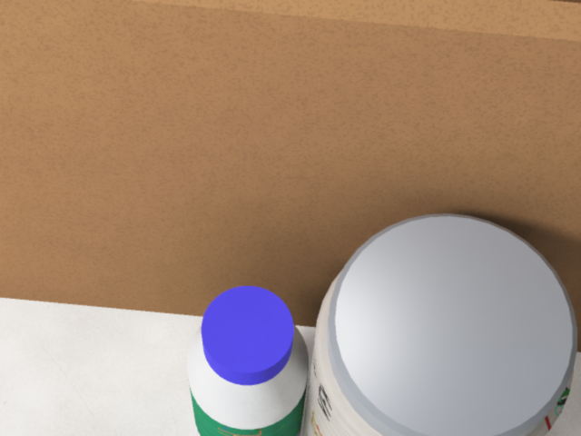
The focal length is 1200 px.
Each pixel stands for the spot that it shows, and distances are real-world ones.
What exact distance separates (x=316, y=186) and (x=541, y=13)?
0.107 metres

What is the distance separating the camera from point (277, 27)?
1.018ft

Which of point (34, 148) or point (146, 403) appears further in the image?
point (146, 403)

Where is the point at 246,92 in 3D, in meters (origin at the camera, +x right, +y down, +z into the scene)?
(-0.012, -0.036, 0.340)

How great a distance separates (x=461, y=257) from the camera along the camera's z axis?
1.236 feet

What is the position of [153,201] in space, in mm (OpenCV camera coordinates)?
(-46, -6, 408)

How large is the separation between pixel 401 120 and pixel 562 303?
3.12 inches

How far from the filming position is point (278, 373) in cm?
39.7

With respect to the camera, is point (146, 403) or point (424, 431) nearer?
point (424, 431)

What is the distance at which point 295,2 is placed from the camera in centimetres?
30.7

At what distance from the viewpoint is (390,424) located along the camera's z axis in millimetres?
354

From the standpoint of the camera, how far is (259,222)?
1.364 feet

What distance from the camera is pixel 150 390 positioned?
0.489 m

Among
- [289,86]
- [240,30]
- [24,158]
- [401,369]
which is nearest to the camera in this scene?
[240,30]

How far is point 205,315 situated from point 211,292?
0.284ft

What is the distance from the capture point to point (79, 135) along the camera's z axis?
0.372 metres

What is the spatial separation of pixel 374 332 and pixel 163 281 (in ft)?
0.430
